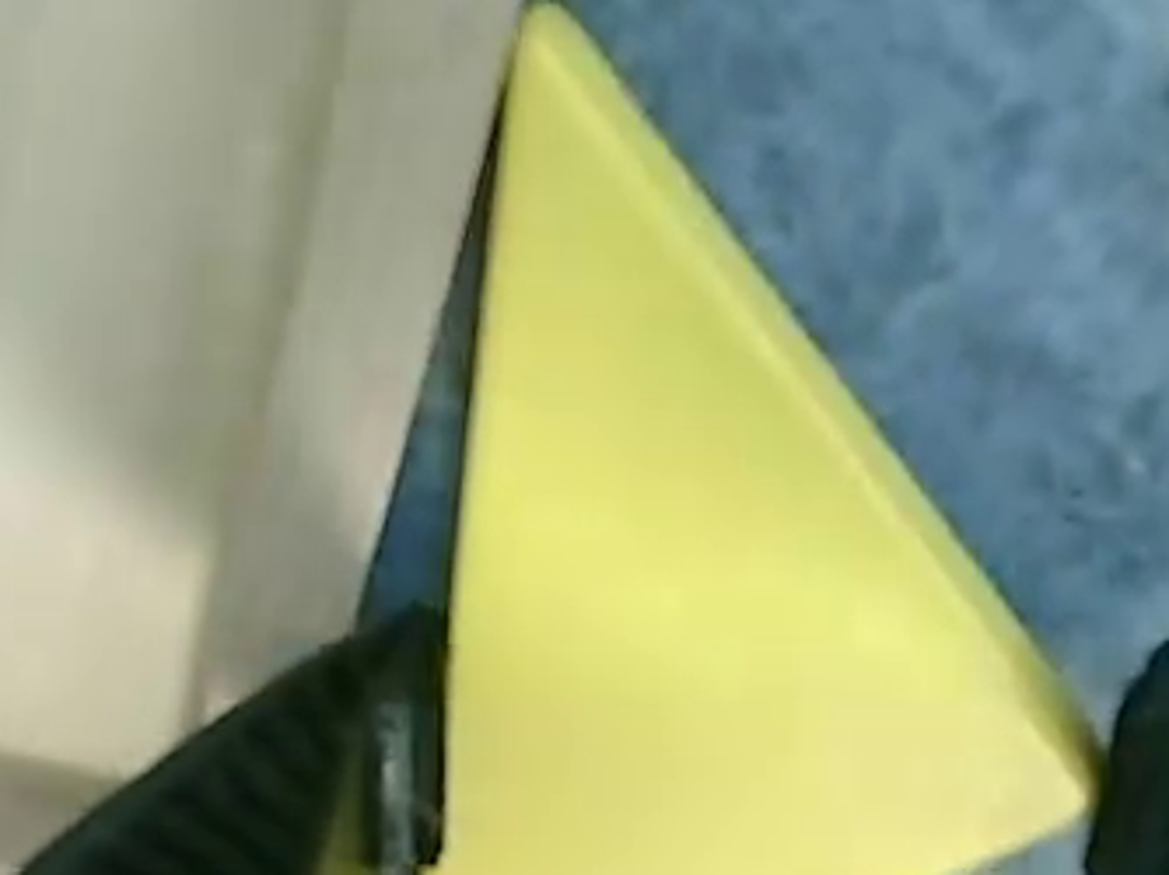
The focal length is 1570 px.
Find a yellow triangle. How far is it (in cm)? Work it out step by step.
Position in the image: (747, 705)
Edge pixels: (459, 552), (1006, 611)
Apparent size = sqrt((1006 - 459)^2 + (611 - 552)^2) = 550 px
Actual size ≈ 3.8 cm
Distance = focal length * actual size / apparent size = 1570 * 3.8 / 550 = 10.8 cm
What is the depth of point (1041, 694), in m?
0.11
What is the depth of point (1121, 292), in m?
0.11
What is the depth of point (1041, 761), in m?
0.11
